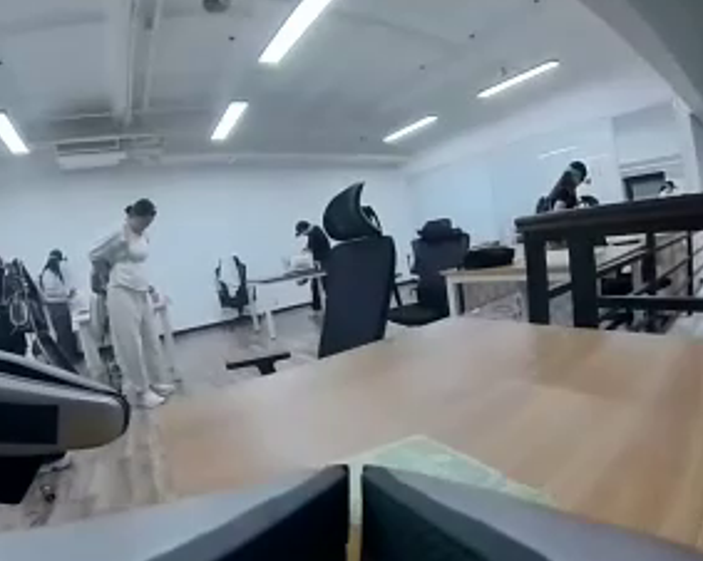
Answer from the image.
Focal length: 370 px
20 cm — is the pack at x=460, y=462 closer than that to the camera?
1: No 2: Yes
1
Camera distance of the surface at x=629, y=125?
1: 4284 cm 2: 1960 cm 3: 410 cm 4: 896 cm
3
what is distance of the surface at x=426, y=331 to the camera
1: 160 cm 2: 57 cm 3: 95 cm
3
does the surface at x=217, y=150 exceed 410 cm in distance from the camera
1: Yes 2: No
1
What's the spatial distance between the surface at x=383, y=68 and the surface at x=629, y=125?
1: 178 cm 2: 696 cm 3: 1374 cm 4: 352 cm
4
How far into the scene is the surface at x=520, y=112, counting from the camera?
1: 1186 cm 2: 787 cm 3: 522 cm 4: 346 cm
3
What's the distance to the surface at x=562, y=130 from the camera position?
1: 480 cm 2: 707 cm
1
